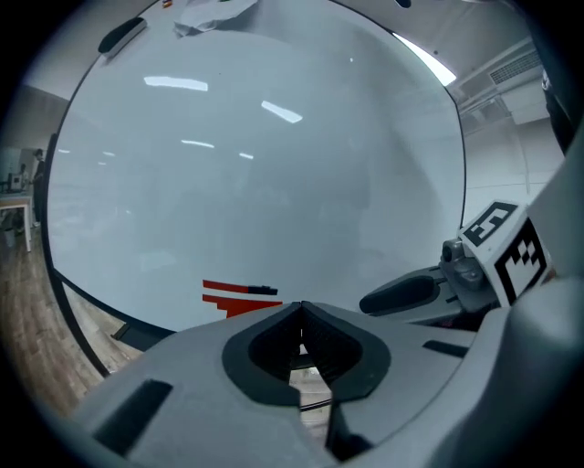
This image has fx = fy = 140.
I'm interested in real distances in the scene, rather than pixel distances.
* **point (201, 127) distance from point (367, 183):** 9 inches
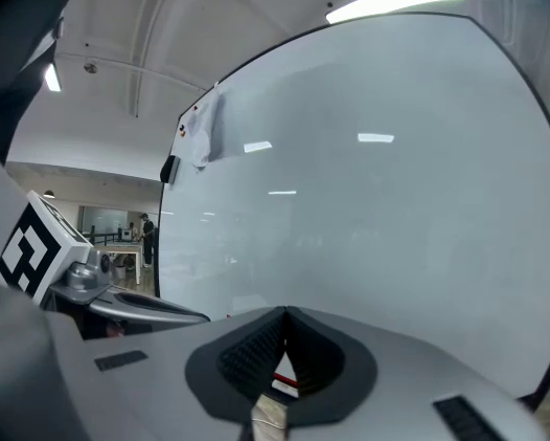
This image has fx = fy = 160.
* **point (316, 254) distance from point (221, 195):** 11 inches
